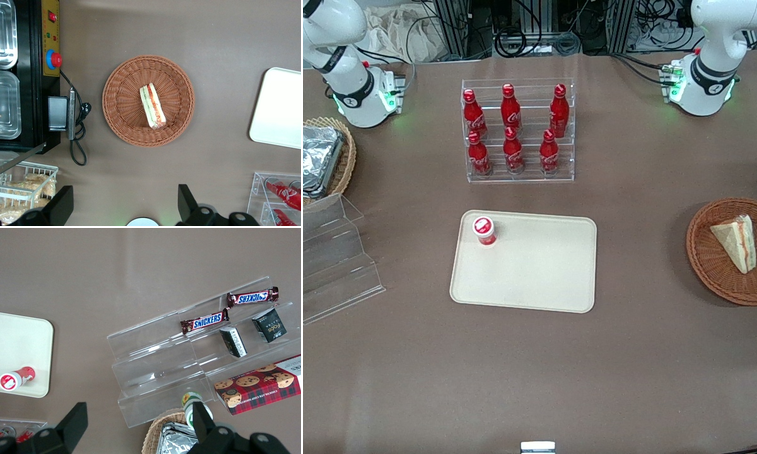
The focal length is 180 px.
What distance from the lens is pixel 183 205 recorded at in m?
0.129

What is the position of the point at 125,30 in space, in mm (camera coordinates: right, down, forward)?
(-85, -279, 594)

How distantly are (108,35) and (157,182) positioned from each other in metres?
0.544

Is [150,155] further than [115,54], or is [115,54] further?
[150,155]

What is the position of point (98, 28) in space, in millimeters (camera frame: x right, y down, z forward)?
(-172, -284, 591)

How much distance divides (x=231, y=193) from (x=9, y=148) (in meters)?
0.759

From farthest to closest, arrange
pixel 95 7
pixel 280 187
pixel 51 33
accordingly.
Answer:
pixel 280 187 > pixel 95 7 > pixel 51 33

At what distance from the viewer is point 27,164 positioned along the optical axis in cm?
64.3

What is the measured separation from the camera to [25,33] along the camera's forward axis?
46.8 cm

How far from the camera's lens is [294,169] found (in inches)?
26.84

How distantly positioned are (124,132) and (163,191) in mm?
275

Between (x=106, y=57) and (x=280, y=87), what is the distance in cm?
60.9

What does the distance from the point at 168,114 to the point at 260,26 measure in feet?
1.388

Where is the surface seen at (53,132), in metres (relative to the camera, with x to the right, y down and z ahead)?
(-0.320, 0.056, 0.594)

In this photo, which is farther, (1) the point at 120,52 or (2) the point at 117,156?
(2) the point at 117,156

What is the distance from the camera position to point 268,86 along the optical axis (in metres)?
0.631

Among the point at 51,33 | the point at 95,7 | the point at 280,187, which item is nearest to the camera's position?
the point at 51,33

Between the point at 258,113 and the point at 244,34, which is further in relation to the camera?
the point at 258,113

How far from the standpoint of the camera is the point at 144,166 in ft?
2.188

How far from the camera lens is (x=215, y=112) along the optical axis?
0.643 metres

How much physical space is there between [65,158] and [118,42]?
0.446m

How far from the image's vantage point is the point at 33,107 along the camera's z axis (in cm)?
49.7

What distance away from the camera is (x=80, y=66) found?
0.608 meters
